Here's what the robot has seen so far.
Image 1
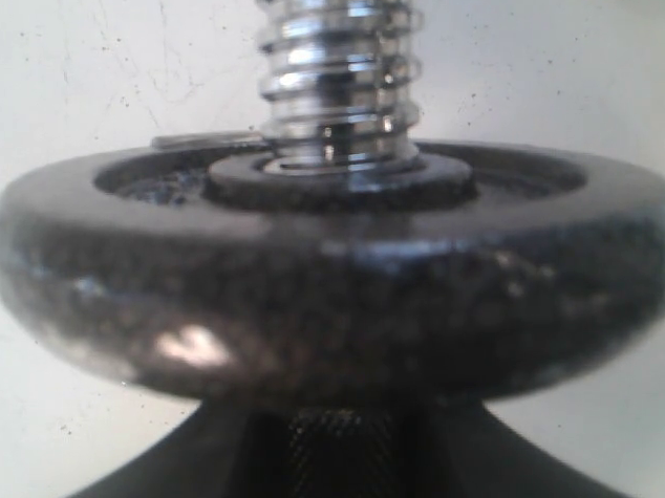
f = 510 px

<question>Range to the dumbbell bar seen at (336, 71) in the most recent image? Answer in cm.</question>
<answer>8.3 cm.</answer>
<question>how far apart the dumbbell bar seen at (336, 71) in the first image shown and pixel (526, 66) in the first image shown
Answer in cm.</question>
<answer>8.4 cm.</answer>
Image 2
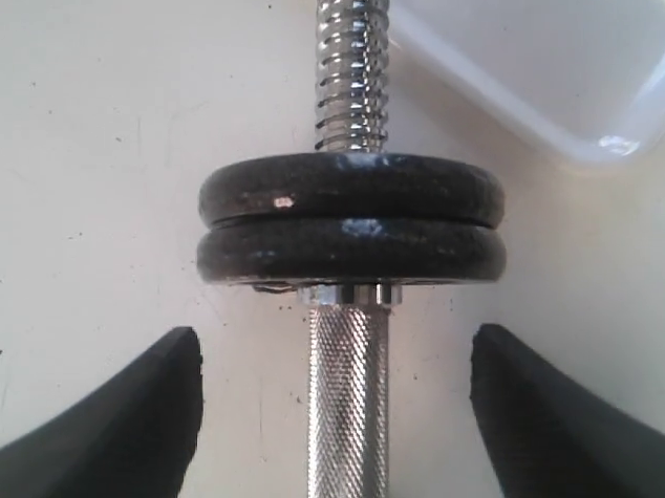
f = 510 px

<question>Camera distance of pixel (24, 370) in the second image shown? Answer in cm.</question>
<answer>20.4 cm.</answer>
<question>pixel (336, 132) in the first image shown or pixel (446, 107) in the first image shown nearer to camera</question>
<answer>Pixel (336, 132) in the first image shown.</answer>
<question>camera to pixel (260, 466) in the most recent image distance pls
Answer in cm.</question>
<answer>20.3 cm.</answer>
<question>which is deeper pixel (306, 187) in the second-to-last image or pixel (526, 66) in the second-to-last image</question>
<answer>Pixel (526, 66) in the second-to-last image.</answer>
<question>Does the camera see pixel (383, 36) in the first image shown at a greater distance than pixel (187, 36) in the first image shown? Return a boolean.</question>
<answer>False</answer>
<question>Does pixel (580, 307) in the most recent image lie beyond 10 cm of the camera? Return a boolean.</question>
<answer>True</answer>
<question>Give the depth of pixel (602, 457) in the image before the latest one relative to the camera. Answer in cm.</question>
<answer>16.9 cm.</answer>
